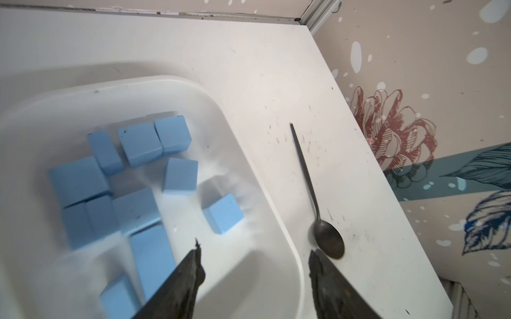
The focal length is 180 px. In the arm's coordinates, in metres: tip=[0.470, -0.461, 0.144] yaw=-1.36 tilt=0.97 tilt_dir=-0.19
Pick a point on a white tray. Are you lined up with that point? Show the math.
White tray: pixel (276, 210)
Going straight down, the gripper lands at: (198, 245)
Error right in the image: about 0.058 m
Error up in the image: about 0.031 m
Image right, in the arm's axes = (cos(yaw), sin(yaw)) = (cos(-1.36), sin(-1.36)) = (0.209, -0.978)
Image up, in the arm's axes = (-sin(yaw), cos(yaw)) = (0.978, 0.209)
Move = error right * image right + error up * image up = 0.058 * (0.209, -0.978) + 0.031 * (0.978, 0.209) = (0.042, -0.050) m
New position = tip + move = (0.470, -0.461) + (0.042, -0.050) = (0.512, -0.511) m
Length of the move = sqrt(0.042^2 + (-0.050)^2) = 0.065 m
Lined up (within 0.02 m)? 0.065 >= 0.02, so no
